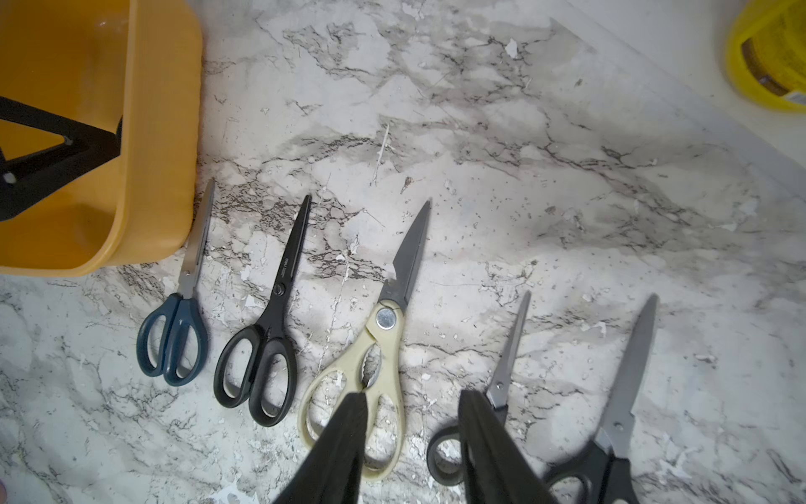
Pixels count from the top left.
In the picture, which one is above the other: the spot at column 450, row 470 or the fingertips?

the fingertips

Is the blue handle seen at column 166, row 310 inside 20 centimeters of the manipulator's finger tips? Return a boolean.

false

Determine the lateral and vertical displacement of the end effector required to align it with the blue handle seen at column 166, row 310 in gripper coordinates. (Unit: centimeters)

21.0 centimeters left, 6.6 centimeters down

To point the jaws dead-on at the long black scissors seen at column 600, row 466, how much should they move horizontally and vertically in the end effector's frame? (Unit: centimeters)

12.3 centimeters right, 10.7 centimeters down

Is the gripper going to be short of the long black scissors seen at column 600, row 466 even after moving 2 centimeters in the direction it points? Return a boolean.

true

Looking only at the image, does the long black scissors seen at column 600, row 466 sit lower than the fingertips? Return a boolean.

true

